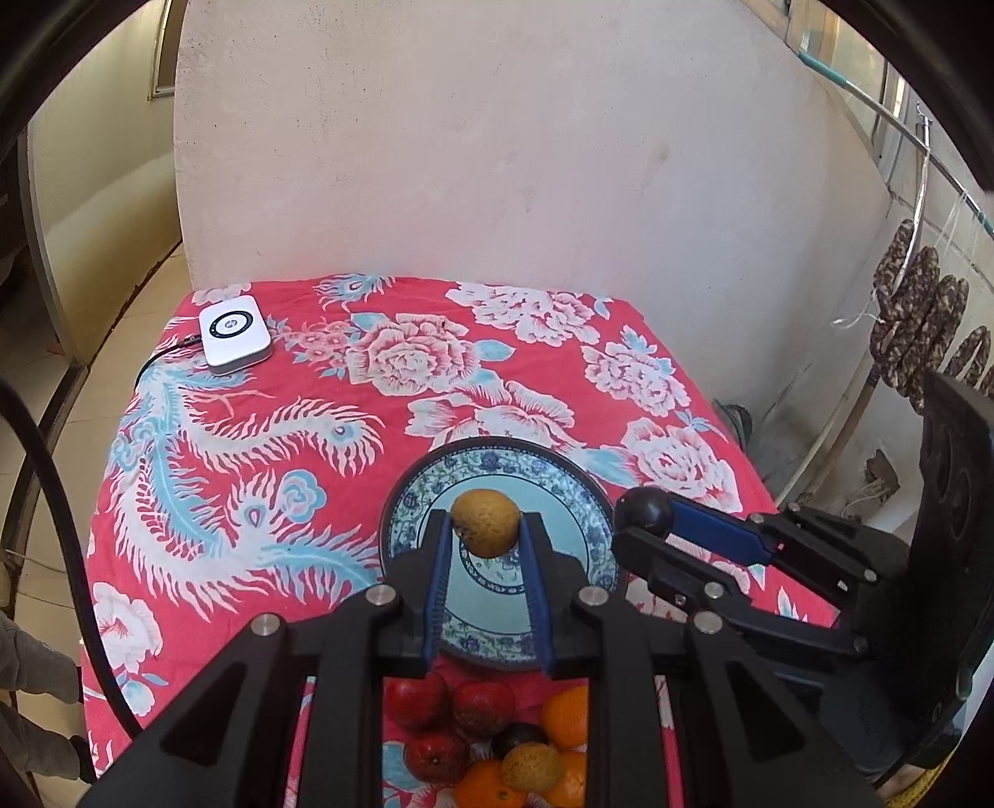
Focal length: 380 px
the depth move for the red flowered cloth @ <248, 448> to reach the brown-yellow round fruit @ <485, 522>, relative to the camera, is closer
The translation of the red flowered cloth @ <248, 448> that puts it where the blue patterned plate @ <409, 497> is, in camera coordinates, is 113 mm to the right, 27 mm down and 3 mm back.
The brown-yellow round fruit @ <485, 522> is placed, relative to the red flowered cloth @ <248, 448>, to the right in this shot.
